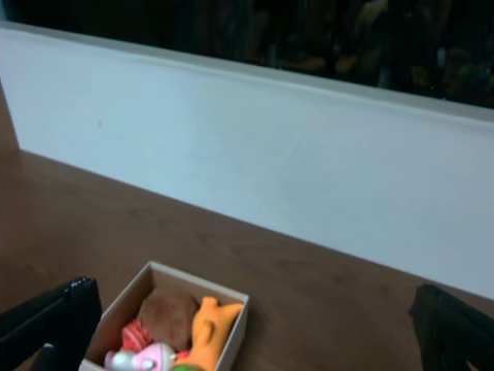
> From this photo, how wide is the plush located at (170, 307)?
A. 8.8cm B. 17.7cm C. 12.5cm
A.
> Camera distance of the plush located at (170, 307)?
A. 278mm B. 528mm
B.
